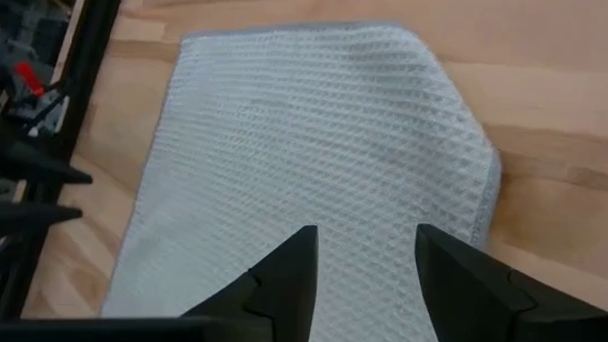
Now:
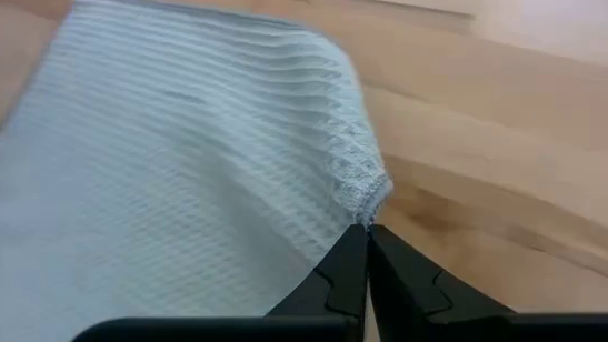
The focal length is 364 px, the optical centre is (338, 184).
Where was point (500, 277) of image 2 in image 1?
[567, 219]
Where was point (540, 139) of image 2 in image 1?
[599, 79]
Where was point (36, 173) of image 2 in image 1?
[175, 183]
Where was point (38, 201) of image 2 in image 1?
[180, 203]
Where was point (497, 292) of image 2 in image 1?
[564, 234]
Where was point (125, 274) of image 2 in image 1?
[246, 252]
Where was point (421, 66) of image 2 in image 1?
[470, 32]
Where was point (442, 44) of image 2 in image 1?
[489, 6]
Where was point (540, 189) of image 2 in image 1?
[603, 129]
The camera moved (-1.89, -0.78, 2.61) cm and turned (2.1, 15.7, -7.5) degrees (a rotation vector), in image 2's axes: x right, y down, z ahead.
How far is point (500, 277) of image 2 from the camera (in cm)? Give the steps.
In image 1: (567, 219)
Lens distortion: small
Corrected for the turn = (567, 219) rotated by (-2.1, -15.7, 7.5) degrees = (440, 248)
Parallax in x = 440 − 500 = -60 px
Pixels from centre = 440 − 338 = 102 px
Depth = (focal length × move right − pixels from centre × move ahead) ÷ parallax = (364 × (-1.89) − 102 × 2.61) ÷ (-60) = (-687.96 − 266.22) ÷ (-60) = -954.18 ÷ (-60) = 15.9 cm
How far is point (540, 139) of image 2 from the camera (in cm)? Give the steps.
In image 1: (599, 79)
Lens distortion: small
Corrected for the turn = (599, 79) rotated by (-2.1, -15.7, 7.5) degrees = (477, 131)
Parallax in x = 477 − 540 = -63 px
Pixels from centre = 477 − 338 = 139 px
Depth = (focal length × move right − pixels from centre × move ahead) ÷ parallax = (364 × (-1.89) − 139 × 2.61) ÷ (-63) = (-687.96 − 362.79) ÷ (-63) = -1050.75 ÷ (-63) = 16.7 cm
